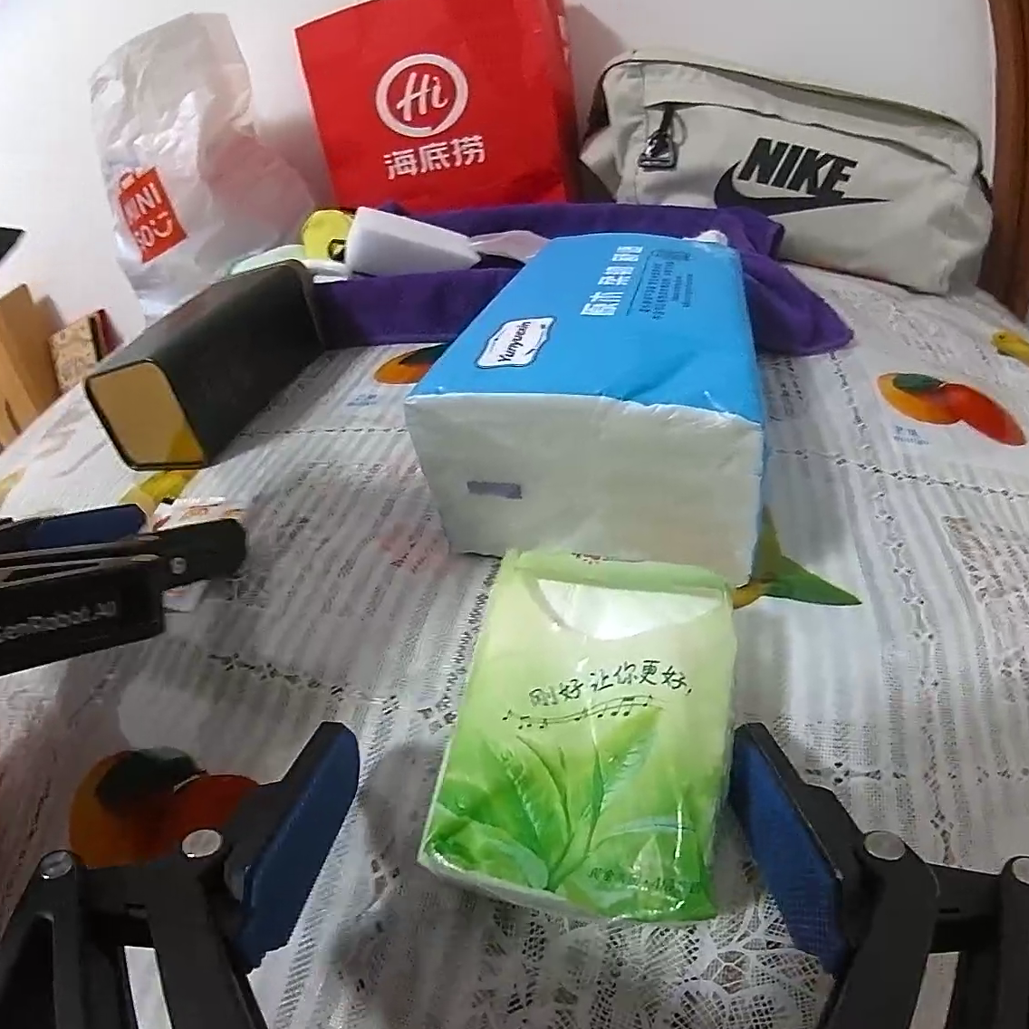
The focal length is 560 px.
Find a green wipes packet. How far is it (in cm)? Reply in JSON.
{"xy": [582, 774], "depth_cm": 9.4}
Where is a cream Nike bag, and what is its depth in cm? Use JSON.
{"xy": [874, 189], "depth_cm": 29.1}
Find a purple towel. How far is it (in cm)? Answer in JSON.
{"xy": [421, 307], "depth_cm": 26.9}
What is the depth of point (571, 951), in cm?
9.0
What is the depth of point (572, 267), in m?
0.178
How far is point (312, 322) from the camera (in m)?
0.278
